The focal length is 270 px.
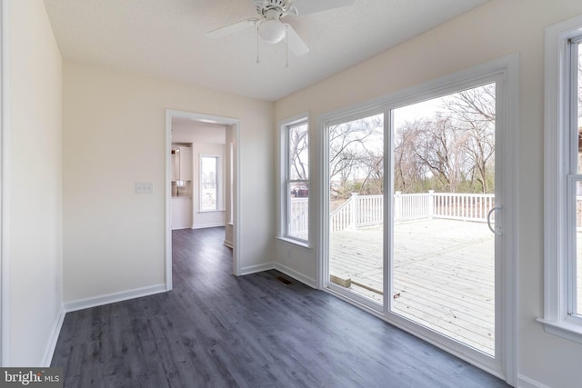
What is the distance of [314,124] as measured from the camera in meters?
3.51

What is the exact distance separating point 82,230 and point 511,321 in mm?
3876

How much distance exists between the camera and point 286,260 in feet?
13.3

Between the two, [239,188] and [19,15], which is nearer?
[19,15]

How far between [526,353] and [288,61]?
3.04 metres

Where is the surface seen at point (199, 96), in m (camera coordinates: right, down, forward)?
(-1.22, -1.30, 3.63)

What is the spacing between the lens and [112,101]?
306 centimetres

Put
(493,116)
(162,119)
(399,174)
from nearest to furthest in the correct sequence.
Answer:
(493,116) → (399,174) → (162,119)

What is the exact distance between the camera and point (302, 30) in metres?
2.25

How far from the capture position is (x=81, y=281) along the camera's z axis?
9.56 feet

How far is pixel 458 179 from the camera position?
7.15 feet

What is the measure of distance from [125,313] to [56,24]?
2.67 metres

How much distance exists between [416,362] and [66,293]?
11.1 ft

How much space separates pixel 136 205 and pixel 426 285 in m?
3.20

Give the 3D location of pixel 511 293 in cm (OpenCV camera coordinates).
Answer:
(145, 65, 180)

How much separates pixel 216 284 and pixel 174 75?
2666 mm

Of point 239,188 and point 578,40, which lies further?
point 239,188

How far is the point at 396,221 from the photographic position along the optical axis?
2.65 meters

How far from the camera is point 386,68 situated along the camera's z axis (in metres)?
2.59

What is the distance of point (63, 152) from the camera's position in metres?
2.80

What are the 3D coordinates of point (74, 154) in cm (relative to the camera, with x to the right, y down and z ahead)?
(-227, -42, 286)

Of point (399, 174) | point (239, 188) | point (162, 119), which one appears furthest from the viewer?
point (239, 188)
